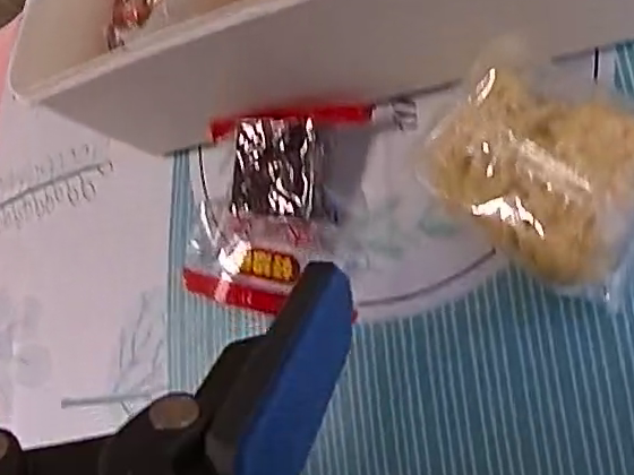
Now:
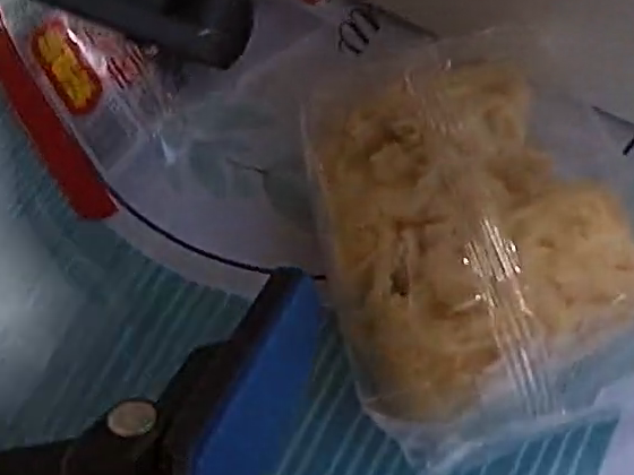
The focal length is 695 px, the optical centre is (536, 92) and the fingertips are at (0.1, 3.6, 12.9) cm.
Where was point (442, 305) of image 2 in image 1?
[553, 216]
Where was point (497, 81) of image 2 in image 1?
[500, 87]
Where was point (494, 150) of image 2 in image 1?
[523, 124]
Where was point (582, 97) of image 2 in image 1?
[547, 61]
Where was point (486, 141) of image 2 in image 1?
[516, 123]
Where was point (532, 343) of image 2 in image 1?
[607, 200]
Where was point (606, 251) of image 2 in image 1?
[614, 132]
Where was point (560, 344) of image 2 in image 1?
[623, 191]
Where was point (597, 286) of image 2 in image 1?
[621, 152]
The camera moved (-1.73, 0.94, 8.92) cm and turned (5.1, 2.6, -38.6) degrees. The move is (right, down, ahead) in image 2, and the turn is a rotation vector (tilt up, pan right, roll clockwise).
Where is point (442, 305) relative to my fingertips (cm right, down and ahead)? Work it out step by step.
In image 1: (553, 216)
Lens distortion: too large to triangulate
Estimated depth ≈ 11.7 cm
Right of the camera = (x - centre x) · depth / focal length = (442 - 536) · 11.7 / 695 = -1.6 cm
Down from the camera = (y - centre y) · depth / focal length = (305 - 92) · 11.7 / 695 = 3.6 cm
Offset = (right, down, depth) - fingertips = (-1.6, 3.6, 11.7) - (0.1, 3.6, 12.9) = (-1.7, 0.0, -1.2) cm
Would the fingertips close on that exact spot? yes
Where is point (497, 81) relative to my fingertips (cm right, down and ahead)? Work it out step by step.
In image 1: (500, 87)
Lens distortion: small
Corrected for the turn = (500, 87) rotated by (-5.1, -2.6, 38.6) degrees = (461, 113)
Shift in x = 461 - 497 = -36 px
Pixels from centre = 461 - 536 = -75 px
Depth = (focal length · move right - pixels from centre · move ahead) / shift = (695 · (-1.73) - (-75) · 8.92) / (-36) = (-1202.35 - (-669)) / (-36) = -533.35 / (-36) = 14.8 cm
Right of the camera = (x - centre x) · depth / focal length = (497 - 536) · 14.8 / 695 = -0.8 cm
Down from the camera = (y - centre y) · depth / focal length = (81 - 92) · 14.8 / 695 = -0.2 cm
Offset = (right, down, depth) - fingertips = (-0.8, -0.2, 14.8) - (0.1, 3.6, 12.9) = (-0.9, -3.8, 1.9) cm
Would the fingertips close on that exact spot? no
